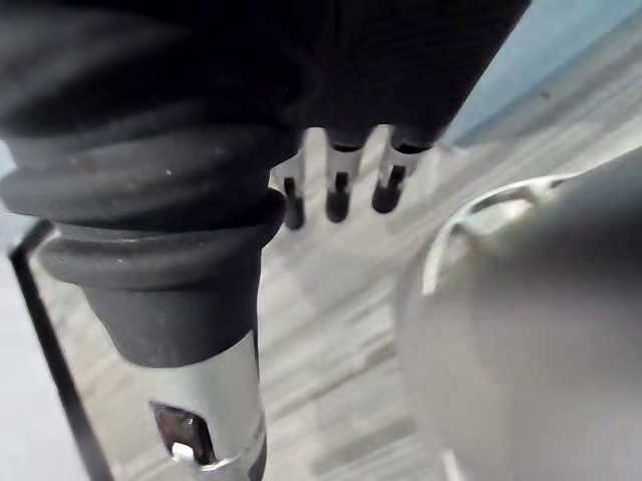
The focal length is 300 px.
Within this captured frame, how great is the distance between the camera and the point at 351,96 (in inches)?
2.68

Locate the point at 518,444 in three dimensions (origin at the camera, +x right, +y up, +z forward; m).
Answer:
(0.114, -0.106, 0.167)

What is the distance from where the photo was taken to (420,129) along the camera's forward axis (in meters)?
0.09

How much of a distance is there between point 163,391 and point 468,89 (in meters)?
0.10

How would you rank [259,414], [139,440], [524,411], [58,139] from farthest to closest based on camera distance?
[139,440]
[524,411]
[259,414]
[58,139]

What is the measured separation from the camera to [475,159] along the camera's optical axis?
1.509ft

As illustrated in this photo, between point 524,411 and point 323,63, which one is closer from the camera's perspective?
point 323,63

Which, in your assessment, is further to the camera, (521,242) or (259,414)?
(521,242)

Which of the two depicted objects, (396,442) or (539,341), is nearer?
(539,341)

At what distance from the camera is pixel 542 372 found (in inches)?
5.79

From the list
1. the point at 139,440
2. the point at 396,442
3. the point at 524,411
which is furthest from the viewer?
the point at 139,440

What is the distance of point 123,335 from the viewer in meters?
0.06

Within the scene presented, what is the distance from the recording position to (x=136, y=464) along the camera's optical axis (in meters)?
0.77

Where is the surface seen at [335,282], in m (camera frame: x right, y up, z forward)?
(0.043, -0.055, 0.590)

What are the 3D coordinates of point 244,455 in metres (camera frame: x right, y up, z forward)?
(-0.019, -0.055, 0.083)

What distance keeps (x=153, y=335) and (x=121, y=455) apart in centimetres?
101.2

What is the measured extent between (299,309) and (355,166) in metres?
0.51

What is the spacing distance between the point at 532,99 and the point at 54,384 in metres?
1.23

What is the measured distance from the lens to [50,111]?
0.04 meters

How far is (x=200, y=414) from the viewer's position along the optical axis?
7.0 centimetres

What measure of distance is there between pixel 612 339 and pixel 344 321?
47.6 cm

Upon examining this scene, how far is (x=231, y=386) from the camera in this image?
0.07 m

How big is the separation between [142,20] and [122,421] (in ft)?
3.33
